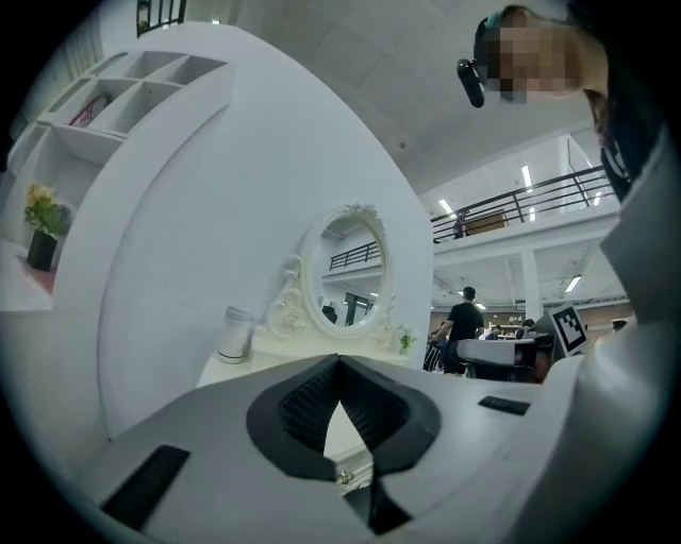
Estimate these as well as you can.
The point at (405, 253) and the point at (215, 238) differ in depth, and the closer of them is the point at (215, 238).
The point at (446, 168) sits 144.0 inches from the camera.
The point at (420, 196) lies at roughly 182.0 inches from the camera.
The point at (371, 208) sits 33.3 inches from the camera.
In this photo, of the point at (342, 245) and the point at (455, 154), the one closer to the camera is the point at (342, 245).
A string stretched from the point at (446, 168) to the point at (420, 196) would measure 46.5 inches.
